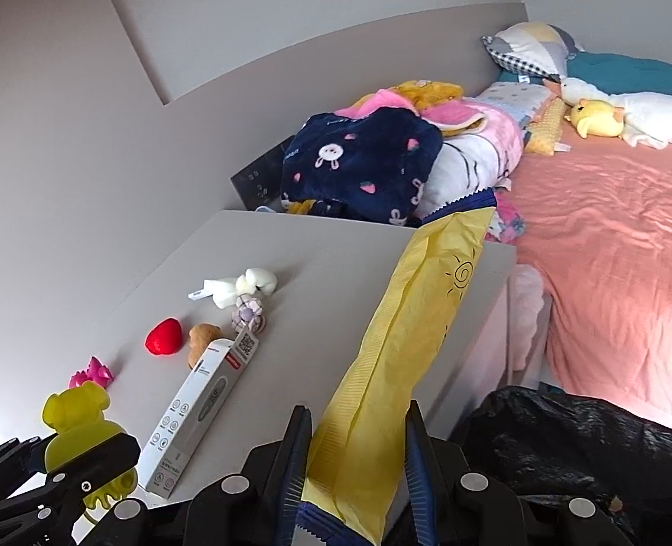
farther of the long yellow wrapper at column 408, row 353 and the black trash bag at column 610, row 477: The black trash bag.
farther item, the white carton at column 204, row 405 vs the pink sheet at column 651, row 257: The pink sheet.
estimated 3D distance, the long yellow wrapper at column 408, row 353 to the black trash bag at column 610, row 477: 34.1 cm.
the surface at column 169, row 236 distance to camera: 55.5 cm.
depth reading for the surface at column 453, row 272: 12.8 cm.
